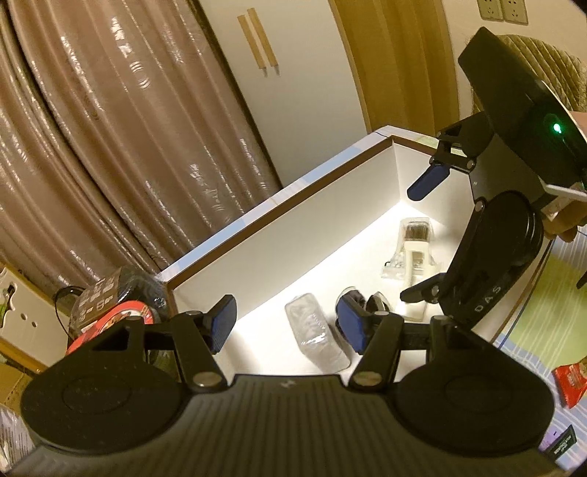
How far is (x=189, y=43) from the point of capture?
3.071 feet

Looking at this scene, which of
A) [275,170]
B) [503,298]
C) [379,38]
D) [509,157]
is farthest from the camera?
[275,170]

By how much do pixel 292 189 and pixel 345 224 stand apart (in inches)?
7.74

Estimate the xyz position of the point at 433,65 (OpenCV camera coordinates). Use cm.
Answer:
(45.0, -52.2, 63.6)

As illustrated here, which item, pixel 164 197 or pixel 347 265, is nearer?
pixel 347 265

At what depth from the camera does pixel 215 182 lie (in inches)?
53.23

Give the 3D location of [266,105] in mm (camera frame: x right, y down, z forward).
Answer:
(-86, -524, 1029)

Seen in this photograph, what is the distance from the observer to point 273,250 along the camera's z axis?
0.32 m

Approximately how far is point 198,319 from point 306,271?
0.27 metres

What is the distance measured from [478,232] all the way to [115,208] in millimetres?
1361

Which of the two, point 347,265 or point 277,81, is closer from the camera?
point 347,265

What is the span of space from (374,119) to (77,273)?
147.3 centimetres

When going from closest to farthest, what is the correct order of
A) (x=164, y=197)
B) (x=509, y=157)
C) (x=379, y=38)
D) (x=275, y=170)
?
(x=509, y=157), (x=379, y=38), (x=164, y=197), (x=275, y=170)

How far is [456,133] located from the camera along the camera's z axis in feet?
0.63

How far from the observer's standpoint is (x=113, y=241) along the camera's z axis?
1.18m

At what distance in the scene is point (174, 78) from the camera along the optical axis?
3.284 feet

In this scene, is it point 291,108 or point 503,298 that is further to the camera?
point 291,108

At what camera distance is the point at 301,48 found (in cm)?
61.4

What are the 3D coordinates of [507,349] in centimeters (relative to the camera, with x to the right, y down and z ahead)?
(22.6, 11.9, 19.5)

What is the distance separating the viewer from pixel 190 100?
108.4 centimetres

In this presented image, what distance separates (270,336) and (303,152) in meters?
0.84

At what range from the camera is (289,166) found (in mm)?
1252

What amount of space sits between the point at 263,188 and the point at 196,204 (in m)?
0.37
